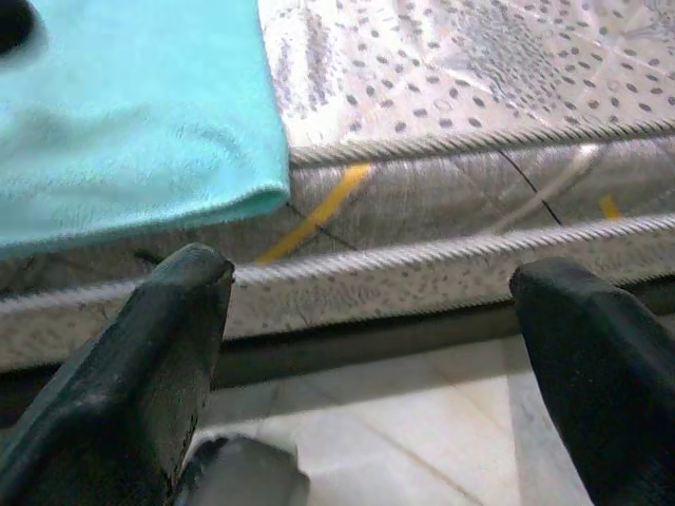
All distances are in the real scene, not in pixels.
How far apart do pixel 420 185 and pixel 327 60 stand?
3.97 inches

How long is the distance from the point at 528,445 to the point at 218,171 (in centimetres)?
56.3

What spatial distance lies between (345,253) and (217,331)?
0.178 meters

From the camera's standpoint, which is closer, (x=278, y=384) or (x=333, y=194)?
(x=333, y=194)

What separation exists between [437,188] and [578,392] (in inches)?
7.34

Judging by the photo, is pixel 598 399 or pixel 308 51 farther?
pixel 308 51

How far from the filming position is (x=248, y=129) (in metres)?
0.232

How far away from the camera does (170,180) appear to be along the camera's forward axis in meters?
0.216

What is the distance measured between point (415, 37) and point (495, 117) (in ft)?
0.268

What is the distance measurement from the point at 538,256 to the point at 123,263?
276 millimetres

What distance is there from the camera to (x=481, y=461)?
0.558 metres

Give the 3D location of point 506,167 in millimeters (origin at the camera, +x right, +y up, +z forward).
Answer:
(100, 49, 253)

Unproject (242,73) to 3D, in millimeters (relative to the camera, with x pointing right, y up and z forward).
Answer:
(-56, 104, 254)

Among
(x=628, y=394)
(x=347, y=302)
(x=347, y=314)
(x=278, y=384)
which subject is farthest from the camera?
(x=278, y=384)

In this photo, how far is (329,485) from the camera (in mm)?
524

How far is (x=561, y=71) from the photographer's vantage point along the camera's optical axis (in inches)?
11.16

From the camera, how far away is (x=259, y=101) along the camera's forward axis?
0.244 m

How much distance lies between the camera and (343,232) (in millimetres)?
253

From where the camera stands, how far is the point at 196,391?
0.080 meters

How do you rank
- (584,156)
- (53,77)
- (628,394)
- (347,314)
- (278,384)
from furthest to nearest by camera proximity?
(278,384), (347,314), (584,156), (53,77), (628,394)

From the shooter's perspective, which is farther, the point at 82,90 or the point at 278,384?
the point at 278,384

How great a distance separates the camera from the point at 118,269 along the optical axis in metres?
0.239

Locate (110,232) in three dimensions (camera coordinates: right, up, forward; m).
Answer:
(-0.112, 0.009, 0.212)
